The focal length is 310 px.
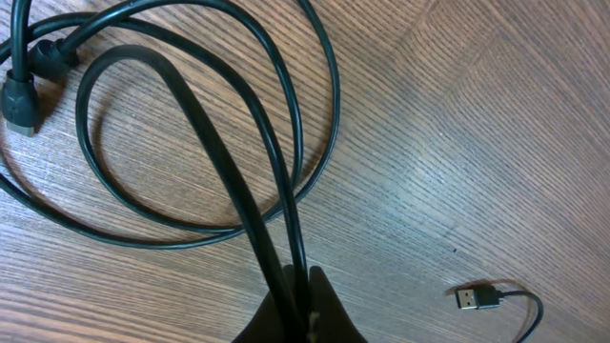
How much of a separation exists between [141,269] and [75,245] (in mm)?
30

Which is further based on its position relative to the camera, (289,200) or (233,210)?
(233,210)

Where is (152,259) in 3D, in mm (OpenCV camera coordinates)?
(-75, 43, 152)

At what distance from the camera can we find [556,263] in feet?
0.771

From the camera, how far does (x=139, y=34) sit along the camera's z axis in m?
0.112

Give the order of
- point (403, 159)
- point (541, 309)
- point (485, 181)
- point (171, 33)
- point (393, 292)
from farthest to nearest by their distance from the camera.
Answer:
point (541, 309) > point (393, 292) > point (485, 181) > point (403, 159) > point (171, 33)

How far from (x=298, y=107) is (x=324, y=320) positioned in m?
0.093

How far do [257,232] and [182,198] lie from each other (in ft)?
0.296

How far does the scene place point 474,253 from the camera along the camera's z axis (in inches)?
8.15

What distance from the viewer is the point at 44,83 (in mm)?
111

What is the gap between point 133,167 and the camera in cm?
13.1

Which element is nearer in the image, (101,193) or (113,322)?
(101,193)

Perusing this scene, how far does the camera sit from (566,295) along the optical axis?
0.849 feet

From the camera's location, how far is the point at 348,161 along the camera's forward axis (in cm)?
15.5

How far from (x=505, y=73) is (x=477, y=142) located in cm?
3.7

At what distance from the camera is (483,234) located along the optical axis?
0.660 feet

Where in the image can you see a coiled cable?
(233, 191)

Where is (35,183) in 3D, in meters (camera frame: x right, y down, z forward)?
(-0.110, 0.004, 0.124)
